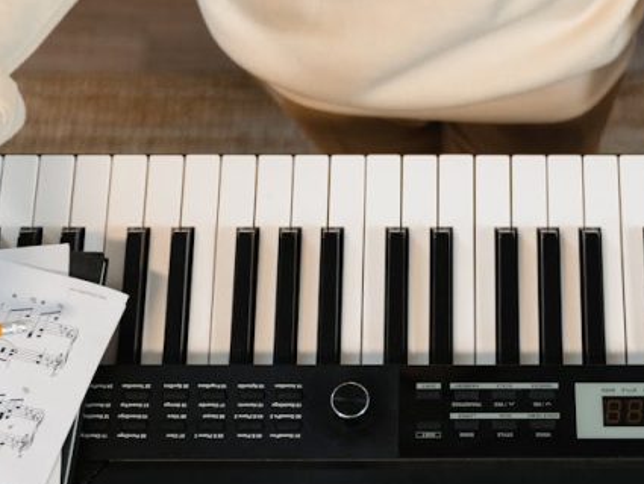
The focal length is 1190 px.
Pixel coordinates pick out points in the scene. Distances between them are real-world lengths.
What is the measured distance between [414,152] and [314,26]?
37 centimetres

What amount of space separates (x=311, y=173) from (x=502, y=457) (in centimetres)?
30

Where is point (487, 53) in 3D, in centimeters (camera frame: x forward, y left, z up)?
(110, -15, 18)

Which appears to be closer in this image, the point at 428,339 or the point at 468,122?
the point at 428,339

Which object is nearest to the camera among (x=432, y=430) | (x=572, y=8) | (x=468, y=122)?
(x=432, y=430)

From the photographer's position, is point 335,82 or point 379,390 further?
point 335,82

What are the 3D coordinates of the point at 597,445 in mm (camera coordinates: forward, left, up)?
(897, -211, -156)

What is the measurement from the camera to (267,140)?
6.31 ft

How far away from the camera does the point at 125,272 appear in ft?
3.30

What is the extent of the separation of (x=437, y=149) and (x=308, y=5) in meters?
0.40

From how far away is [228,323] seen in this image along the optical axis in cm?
99

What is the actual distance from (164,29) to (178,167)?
3.40 feet

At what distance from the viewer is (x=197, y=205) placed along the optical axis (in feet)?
3.38

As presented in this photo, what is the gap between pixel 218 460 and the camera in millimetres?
928

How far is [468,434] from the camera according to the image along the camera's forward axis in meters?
0.91

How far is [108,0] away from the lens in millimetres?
2047

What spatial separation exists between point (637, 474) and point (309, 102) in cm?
56

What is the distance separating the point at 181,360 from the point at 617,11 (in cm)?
54

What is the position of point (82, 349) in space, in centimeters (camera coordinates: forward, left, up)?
(95, 18, -8)

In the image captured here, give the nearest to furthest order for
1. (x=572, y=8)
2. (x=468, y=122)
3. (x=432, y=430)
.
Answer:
(x=432, y=430) → (x=572, y=8) → (x=468, y=122)

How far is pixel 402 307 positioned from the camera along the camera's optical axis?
38.6 inches

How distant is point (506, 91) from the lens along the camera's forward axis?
1.14m
